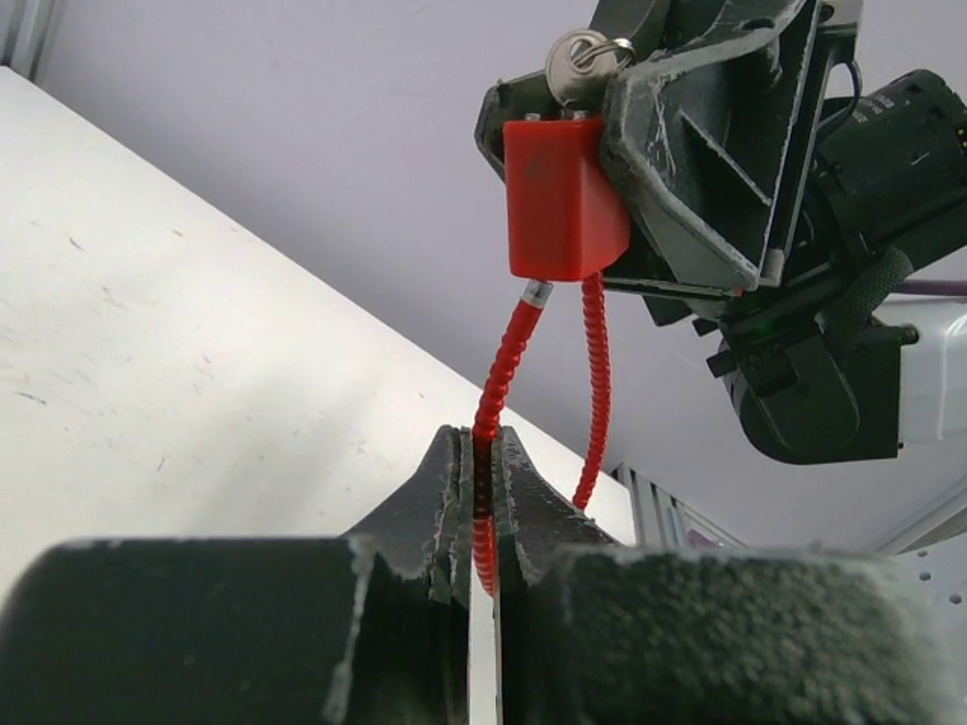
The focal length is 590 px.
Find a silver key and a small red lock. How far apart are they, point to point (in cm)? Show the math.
Silver key: at (585, 59), depth ≈ 11.7 cm
Small red lock: at (568, 225), depth ≈ 11.3 cm
Gap in the image plane ≈ 3.4 cm
Depth gap = 11.7 - 11.3 = 0.4 cm
Straight-line distance = √(gap in the image plane² + depth gap²) = √(3.4² + 0.4²) = 3.4 cm
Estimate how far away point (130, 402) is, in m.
0.329
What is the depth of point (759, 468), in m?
0.651
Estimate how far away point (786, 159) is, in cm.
17.0
